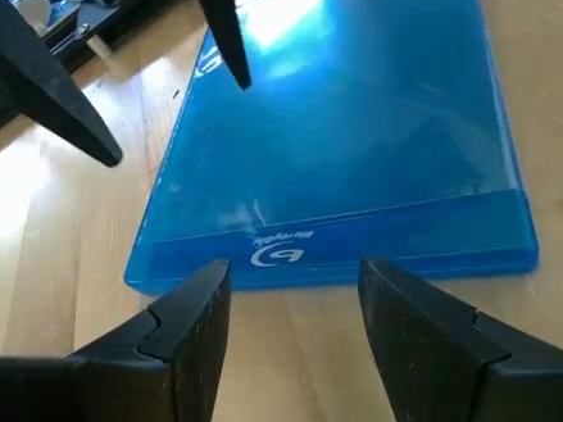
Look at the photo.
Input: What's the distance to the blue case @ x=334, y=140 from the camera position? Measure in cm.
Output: 14.6
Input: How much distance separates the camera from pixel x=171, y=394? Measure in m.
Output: 0.059
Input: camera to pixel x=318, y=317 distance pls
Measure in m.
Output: 0.124
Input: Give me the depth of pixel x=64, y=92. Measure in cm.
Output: 12.0
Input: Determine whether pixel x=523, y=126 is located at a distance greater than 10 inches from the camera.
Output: no
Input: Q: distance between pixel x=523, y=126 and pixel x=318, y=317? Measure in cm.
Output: 8.3
